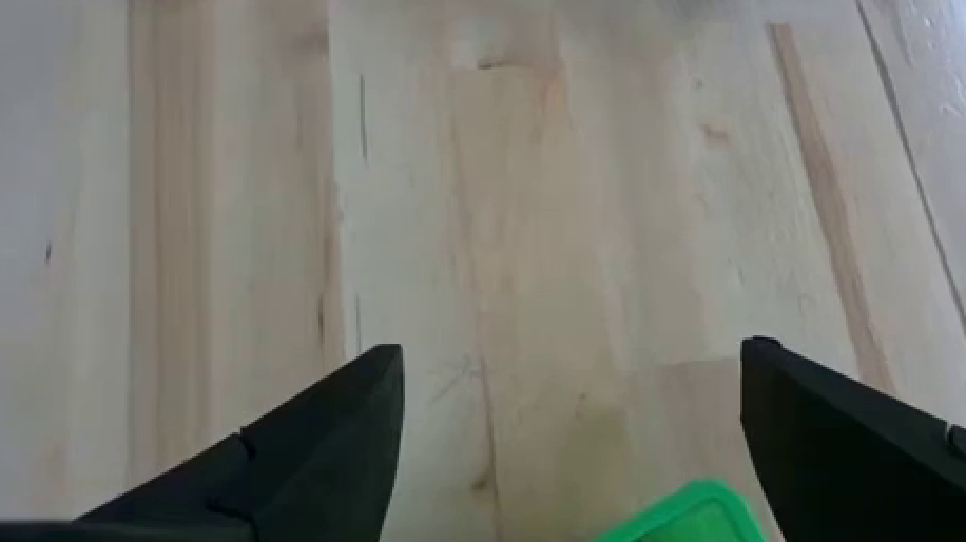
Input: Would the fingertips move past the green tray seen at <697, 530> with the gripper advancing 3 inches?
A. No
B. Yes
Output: B
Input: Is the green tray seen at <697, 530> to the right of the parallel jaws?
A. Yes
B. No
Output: A
